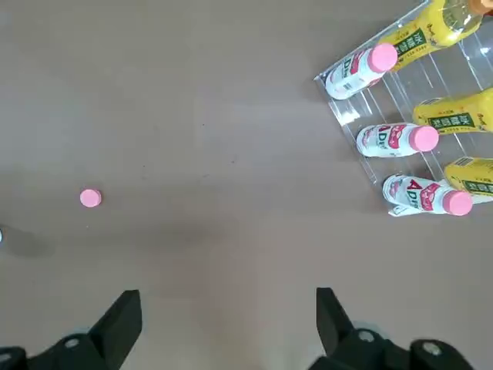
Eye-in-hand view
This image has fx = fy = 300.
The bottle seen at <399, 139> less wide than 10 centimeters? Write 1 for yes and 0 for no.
1
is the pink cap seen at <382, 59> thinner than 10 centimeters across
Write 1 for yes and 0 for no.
1
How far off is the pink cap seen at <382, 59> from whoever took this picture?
43.9 centimeters
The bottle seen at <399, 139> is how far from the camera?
49.0 centimeters
